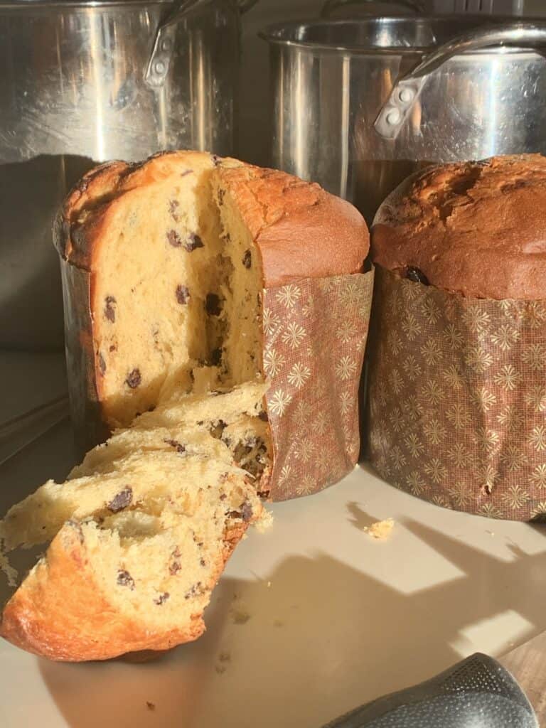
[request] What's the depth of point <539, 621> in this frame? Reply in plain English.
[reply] The camera is 59.4 centimeters from point <539, 621>.
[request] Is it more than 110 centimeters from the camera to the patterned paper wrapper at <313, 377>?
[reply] No.
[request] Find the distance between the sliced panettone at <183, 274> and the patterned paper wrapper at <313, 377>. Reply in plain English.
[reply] Estimated: 8.9 centimeters.
